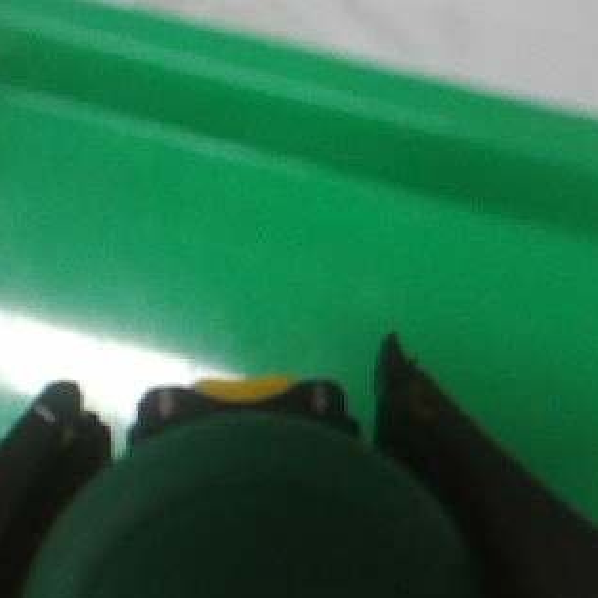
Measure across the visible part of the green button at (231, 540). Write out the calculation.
Real size ≈ 3.3 cm
Edges: (48, 540), (459, 540)
Size in the image = 459 - 48 = 411 px
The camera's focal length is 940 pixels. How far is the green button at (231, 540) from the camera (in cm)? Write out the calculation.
Depth = focal length * real size / size in the image = 940 * 3.3 / 411 = 7.5 cm
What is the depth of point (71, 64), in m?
0.237
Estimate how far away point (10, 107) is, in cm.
25.6
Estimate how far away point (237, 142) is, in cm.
24.5
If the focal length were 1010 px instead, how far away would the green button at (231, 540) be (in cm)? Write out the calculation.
Depth = focal length * real size / size in the image = 1010 * 3.3 / 411 = 8.1 cm
